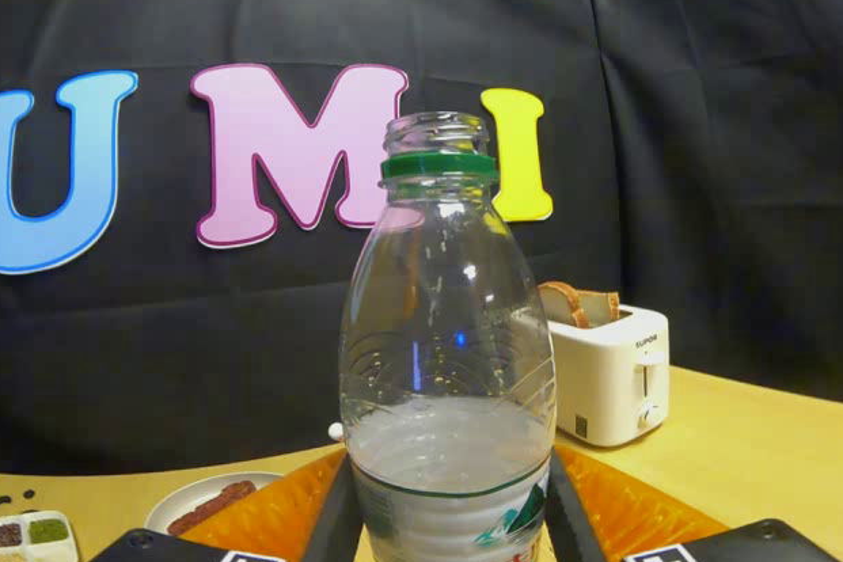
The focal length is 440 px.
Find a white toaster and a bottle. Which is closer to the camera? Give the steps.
White toaster: at (612, 357), depth ~ 43.1 cm
Bottle: at (443, 337), depth ~ 9.9 cm
Depths: 9.9 < 43.1
Answer: bottle
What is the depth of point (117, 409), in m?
0.422
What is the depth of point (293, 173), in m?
0.558
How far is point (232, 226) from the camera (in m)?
0.513
